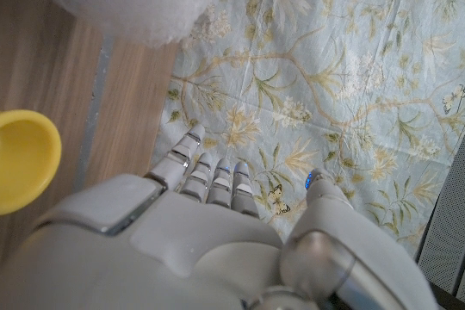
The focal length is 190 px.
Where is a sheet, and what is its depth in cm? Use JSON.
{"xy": [331, 84], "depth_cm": 49.7}
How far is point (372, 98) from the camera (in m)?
0.524
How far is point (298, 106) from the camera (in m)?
0.508
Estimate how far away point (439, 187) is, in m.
0.601
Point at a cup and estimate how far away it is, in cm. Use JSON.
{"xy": [7, 141], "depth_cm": 12.3}
